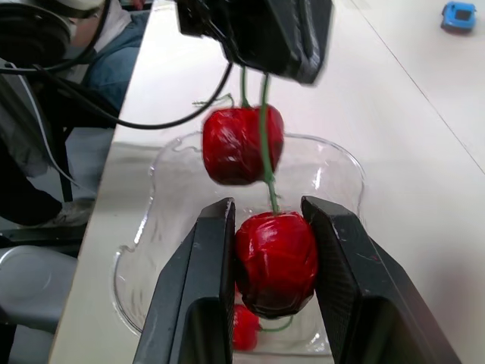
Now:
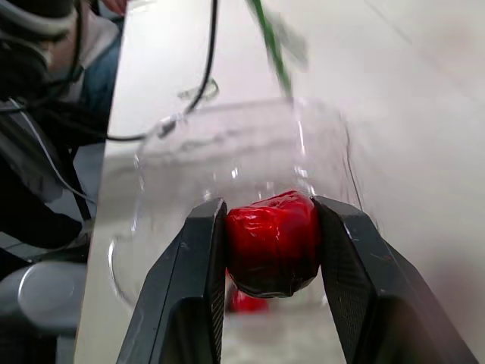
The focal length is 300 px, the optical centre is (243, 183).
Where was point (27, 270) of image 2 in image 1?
[6, 252]
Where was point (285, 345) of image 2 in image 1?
out of view
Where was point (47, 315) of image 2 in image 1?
[19, 302]
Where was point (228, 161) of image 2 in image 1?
hidden
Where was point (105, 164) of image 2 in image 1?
[109, 159]
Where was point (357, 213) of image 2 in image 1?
on the gripper
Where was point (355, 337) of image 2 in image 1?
on the gripper
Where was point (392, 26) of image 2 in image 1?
[408, 75]
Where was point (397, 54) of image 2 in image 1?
[410, 104]
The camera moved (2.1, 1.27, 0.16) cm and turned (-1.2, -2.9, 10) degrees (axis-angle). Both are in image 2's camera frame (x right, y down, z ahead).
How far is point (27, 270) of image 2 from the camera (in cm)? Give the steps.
In image 1: (6, 252)
Lens distortion: small
With the camera's turn undone = (6, 252) rotated by (1.2, 2.9, -10) degrees = (45, 280)
Parallax in x = 45 − 27 = 18 px
Pixels from centre = 45 − 243 = -198 px
Depth = (focal length × move right − pixels from centre × move ahead) ÷ parallax = (300 × 2.1 − (-198) × 0.16) ÷ 18 = (630 − (-31.68)) ÷ 18 = 661.68 ÷ 18 = 36.8 cm
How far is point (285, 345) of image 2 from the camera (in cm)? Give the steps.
In image 1: out of view, so can't triangulate
Depth ≈ 19.5 cm
